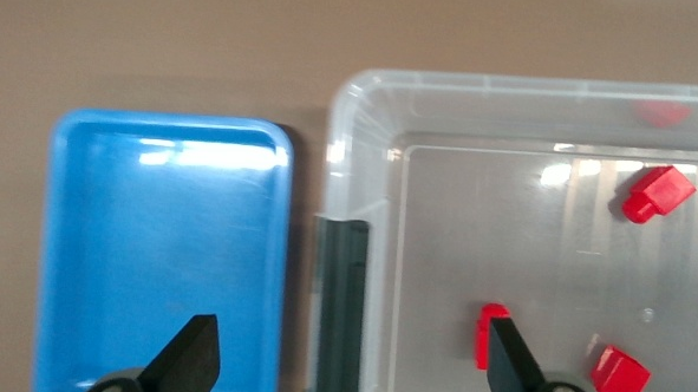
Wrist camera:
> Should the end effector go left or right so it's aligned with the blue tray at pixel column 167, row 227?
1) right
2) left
2
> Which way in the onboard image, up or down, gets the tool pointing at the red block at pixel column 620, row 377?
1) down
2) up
1
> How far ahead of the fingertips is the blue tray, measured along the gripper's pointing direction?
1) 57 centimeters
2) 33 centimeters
2
